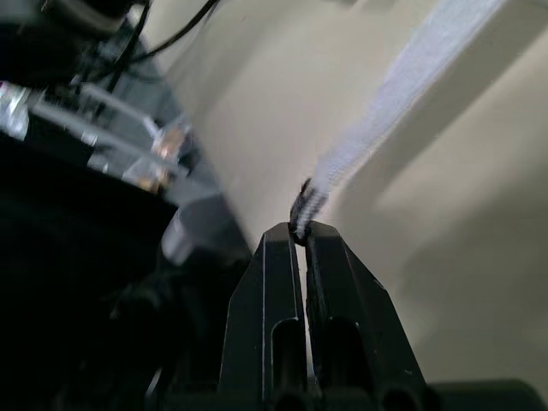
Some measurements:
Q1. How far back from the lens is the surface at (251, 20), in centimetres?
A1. 24.1

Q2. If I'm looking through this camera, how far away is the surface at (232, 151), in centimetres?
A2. 20.7

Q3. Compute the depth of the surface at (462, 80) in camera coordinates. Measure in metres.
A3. 0.125

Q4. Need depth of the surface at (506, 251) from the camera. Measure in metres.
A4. 0.101

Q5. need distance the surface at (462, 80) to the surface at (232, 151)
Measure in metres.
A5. 0.129

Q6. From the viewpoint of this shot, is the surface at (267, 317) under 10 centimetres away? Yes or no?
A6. Yes

